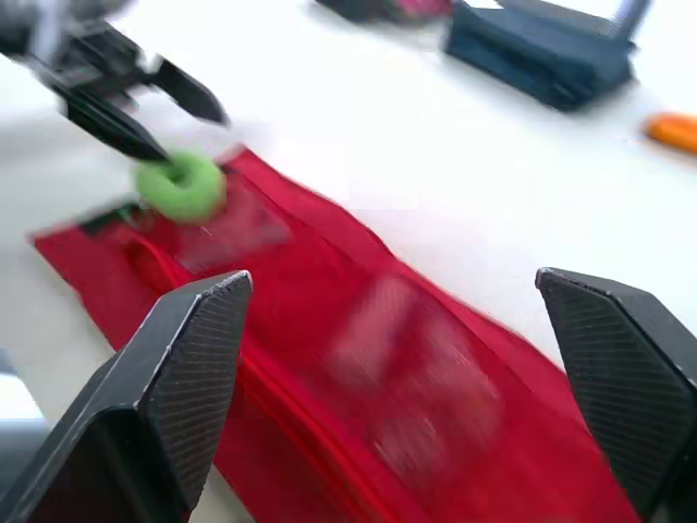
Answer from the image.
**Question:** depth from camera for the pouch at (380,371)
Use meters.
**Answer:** 0.246

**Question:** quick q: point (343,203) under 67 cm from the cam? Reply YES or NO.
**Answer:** YES

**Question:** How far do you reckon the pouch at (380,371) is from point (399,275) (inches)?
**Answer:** 2.9

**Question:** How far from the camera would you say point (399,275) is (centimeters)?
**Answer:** 29.4

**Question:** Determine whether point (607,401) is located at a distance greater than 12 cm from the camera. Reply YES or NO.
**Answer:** NO

